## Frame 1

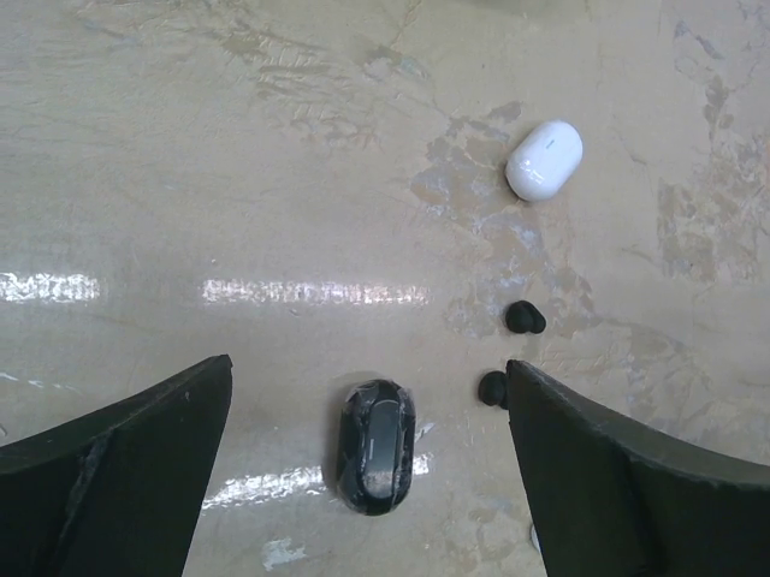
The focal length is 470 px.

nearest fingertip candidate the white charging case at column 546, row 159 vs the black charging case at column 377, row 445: the black charging case
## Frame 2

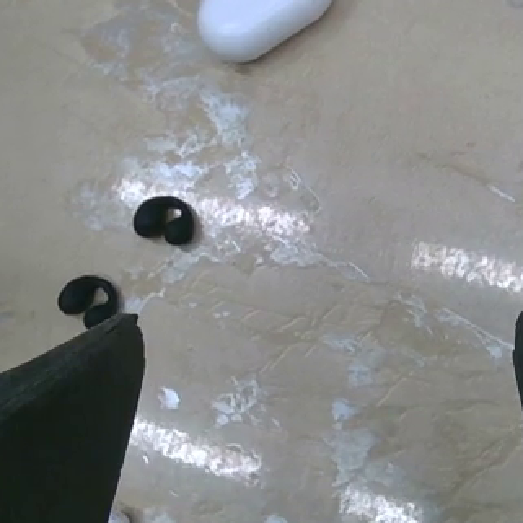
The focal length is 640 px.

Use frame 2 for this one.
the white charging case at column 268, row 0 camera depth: 0.28 m
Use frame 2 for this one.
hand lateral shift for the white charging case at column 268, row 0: left 0.03 m
